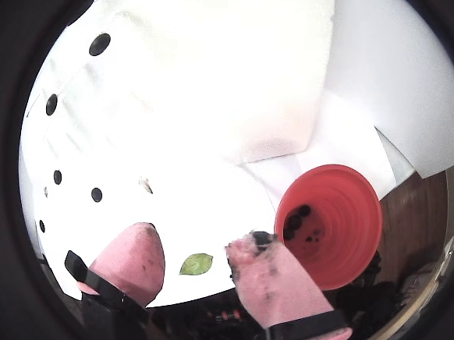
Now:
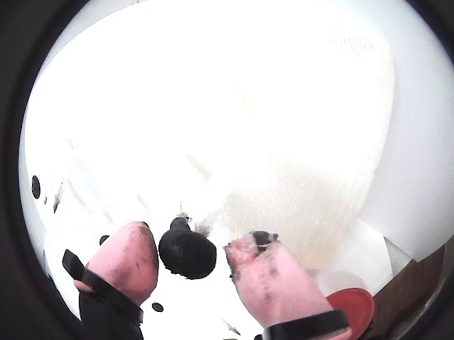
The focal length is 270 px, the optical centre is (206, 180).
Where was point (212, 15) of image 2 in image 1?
out of view
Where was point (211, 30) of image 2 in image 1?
out of view
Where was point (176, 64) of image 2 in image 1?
out of view
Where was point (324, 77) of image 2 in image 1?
out of view
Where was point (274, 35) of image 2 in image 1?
out of view
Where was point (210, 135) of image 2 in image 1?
out of view
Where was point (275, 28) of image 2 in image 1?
out of view
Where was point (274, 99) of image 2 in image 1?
out of view
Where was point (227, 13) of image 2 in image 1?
out of view
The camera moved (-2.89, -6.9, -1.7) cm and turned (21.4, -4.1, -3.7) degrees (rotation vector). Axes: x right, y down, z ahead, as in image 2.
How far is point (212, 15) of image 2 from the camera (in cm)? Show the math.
In image 1: out of view, so can't triangulate
Estimated depth ≈ 13.4 cm
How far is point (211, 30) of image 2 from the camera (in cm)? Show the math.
In image 1: out of view, so can't triangulate
Estimated depth ≈ 13.4 cm
